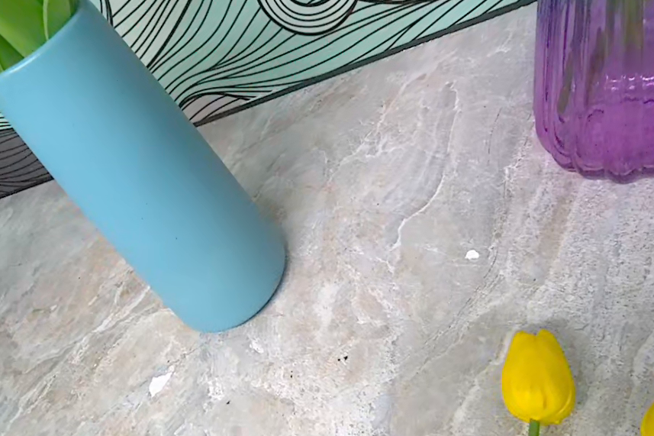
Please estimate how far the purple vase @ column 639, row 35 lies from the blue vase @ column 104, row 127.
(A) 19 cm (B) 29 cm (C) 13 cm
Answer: B
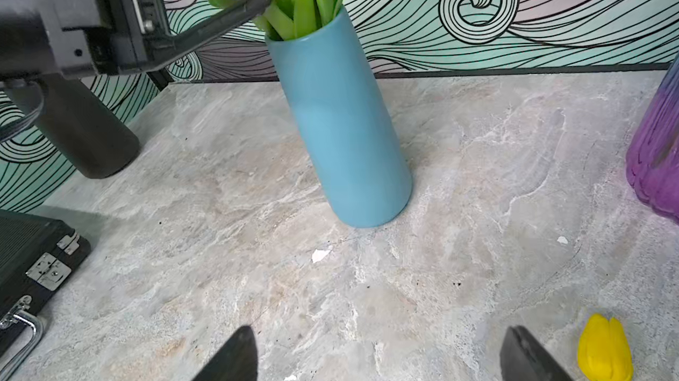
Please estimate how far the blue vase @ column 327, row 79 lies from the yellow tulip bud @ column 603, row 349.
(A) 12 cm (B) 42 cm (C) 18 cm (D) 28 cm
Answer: D
